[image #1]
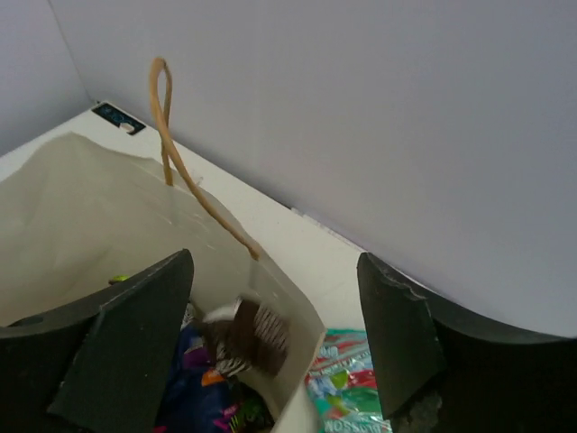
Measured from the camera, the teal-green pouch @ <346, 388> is 37.8 centimeters away.
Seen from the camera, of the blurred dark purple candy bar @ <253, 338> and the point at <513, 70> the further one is the point at <513, 70>.
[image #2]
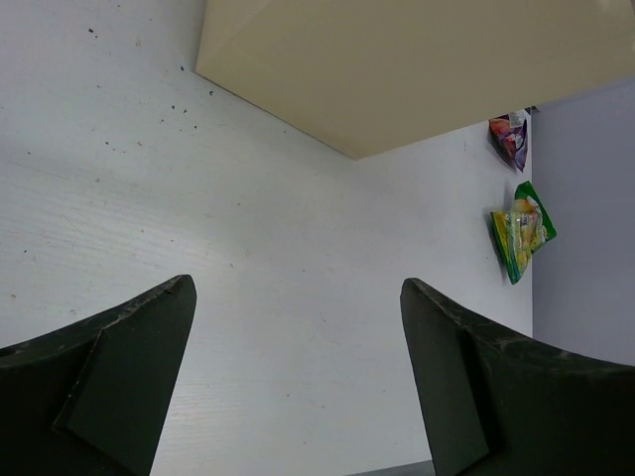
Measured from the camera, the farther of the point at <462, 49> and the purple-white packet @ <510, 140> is the purple-white packet @ <510, 140>.
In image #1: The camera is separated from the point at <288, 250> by 50.4 centimeters.
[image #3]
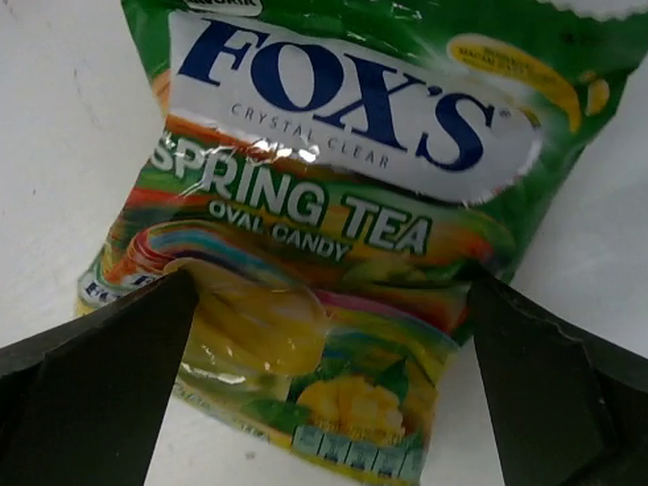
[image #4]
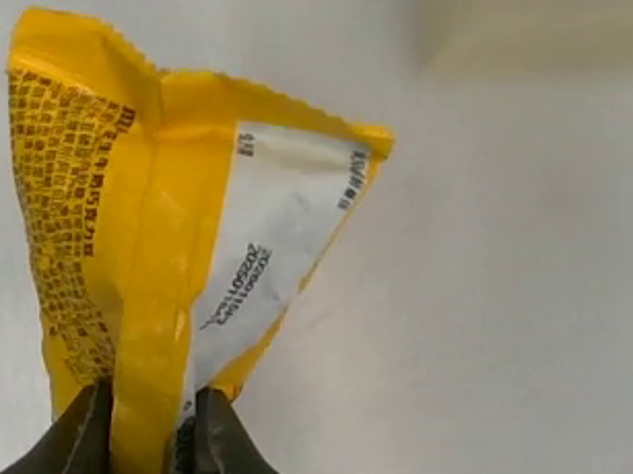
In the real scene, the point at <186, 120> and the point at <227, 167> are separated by 1.0 centimeters, point to point.
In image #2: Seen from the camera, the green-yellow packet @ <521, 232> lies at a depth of 65.3 centimeters.
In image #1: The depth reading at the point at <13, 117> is 58.1 centimeters.
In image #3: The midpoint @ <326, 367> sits 14.3 centimeters from the camera.
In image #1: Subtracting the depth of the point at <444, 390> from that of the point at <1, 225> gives 13.8 centimeters.
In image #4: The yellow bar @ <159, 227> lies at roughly 12.1 centimeters from the camera.
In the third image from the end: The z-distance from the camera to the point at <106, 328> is 9.2 centimeters.
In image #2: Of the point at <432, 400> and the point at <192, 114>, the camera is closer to the point at <432, 400>.
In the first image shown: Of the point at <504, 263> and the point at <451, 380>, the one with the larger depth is the point at <504, 263>.
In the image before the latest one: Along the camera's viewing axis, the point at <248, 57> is 12.0 centimeters out.
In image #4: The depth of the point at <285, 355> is 27.7 centimeters.
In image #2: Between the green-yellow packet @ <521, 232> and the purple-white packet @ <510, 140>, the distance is 16.2 centimeters.
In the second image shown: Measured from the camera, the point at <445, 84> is 29.6 centimeters away.
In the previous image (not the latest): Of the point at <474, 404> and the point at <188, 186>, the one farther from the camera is the point at <474, 404>.
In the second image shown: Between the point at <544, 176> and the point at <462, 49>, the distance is 72.0 centimeters.
